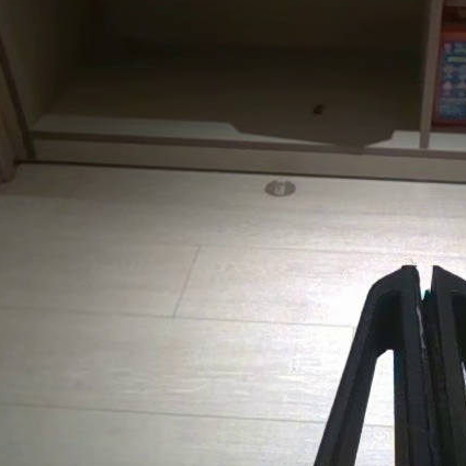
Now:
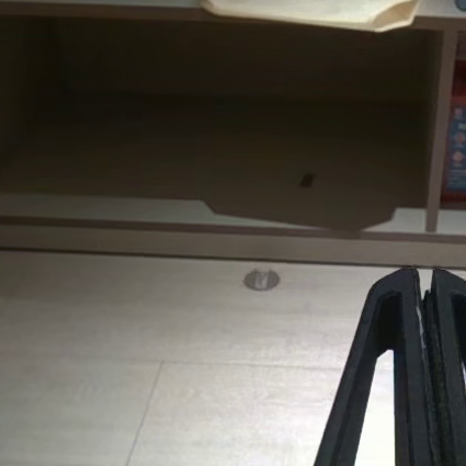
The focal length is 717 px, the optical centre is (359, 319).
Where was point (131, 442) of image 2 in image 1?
[177, 299]
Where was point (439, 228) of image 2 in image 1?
[430, 145]
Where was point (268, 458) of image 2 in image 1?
[288, 311]
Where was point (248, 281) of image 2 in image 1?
[269, 189]
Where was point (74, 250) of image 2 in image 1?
[120, 164]
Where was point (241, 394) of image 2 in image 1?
[266, 268]
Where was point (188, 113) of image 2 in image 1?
[214, 57]
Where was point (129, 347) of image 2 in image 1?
[172, 234]
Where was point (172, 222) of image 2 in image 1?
[205, 138]
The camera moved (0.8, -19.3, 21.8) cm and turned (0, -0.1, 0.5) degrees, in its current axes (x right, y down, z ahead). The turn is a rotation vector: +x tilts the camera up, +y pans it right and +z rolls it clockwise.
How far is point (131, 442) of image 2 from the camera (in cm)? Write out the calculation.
Same point in image 1: (177, 299)
Lens distortion: small
Without the rotation = (177, 299) rotated by (0, 0.1, -0.5) degrees = (178, 301)
Shift in y = 301 - 442 = -141 px
Pixels from centre = 301 - 319 = -18 px
Depth = (focal length * move down - pixels from centre * move ahead) / shift = (717 * (-19.3) - (-18) * 21.8) / (-141) = (-13838.1 - (-392.4)) / (-141) = -13445.7 / (-141) = 95.4 cm
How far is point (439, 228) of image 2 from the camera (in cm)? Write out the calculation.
Same point in image 1: (430, 145)
Lens distortion: small
Without the rotation = (430, 145) rotated by (0, 0.1, -0.5) degrees = (430, 144)
Shift in y = 144 - 228 = -84 px
Pixels from centre = 144 - 319 = -175 px
Depth = (focal length * move down - pixels from centre * move ahead) / shift = (717 * (-19.3) - (-175) * 21.8) / (-84) = (-13838.1 - (-3815)) / (-84) = -10023.1 / (-84) = 119.3 cm
